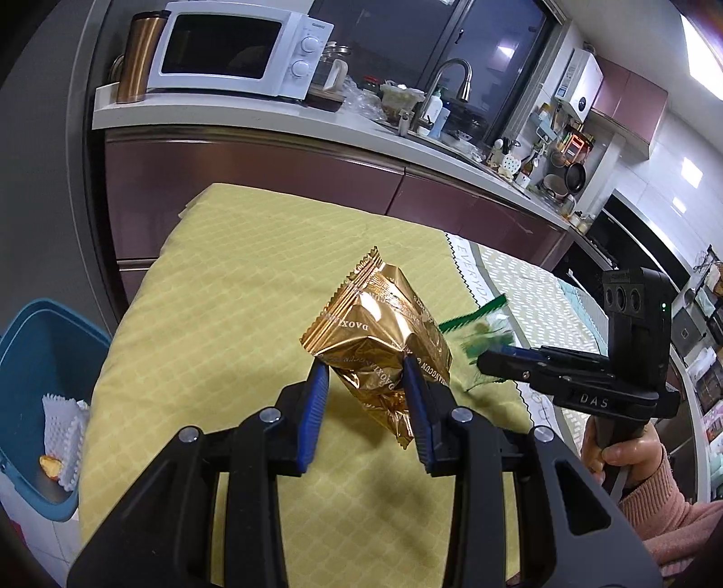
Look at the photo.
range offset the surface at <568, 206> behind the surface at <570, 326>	1.263 m
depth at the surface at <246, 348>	0.178 m
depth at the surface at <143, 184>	0.408 m
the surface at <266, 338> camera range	0.190 m
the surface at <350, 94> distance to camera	0.856 m
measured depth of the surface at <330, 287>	0.257 m
